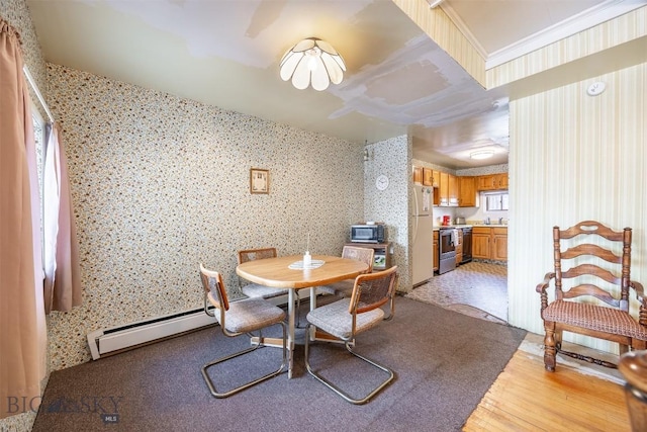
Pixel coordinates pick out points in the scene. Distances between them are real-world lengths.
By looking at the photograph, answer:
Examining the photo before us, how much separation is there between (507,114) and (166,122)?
3.89m

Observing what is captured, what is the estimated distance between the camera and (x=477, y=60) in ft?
7.48

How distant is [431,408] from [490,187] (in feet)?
20.3

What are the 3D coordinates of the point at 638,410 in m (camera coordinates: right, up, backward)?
(0.63, -0.39, -0.50)

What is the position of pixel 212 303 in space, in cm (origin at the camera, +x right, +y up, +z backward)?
(-81, -64, -184)

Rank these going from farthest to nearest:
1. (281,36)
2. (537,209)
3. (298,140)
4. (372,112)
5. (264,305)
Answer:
(298,140) → (372,112) → (537,209) → (264,305) → (281,36)

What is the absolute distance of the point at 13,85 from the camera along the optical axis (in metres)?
0.94

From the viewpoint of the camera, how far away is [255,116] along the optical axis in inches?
124

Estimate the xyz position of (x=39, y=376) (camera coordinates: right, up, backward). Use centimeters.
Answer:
(-110, -63, -98)

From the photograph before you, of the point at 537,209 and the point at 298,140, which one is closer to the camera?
the point at 537,209

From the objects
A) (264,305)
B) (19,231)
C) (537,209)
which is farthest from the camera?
(537,209)

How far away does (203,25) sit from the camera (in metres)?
1.64

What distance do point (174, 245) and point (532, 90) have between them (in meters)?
3.84

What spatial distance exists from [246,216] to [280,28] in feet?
6.49

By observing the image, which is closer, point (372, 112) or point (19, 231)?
point (19, 231)

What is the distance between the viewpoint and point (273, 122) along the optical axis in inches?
131

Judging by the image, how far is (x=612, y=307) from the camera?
2.17 meters

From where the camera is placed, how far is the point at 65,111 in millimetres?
2047

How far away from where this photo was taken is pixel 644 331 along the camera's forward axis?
1.56m

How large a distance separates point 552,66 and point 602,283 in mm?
1914

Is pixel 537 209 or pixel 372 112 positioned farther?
pixel 372 112

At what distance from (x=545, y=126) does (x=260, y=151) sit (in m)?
3.06

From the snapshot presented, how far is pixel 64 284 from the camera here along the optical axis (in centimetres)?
177
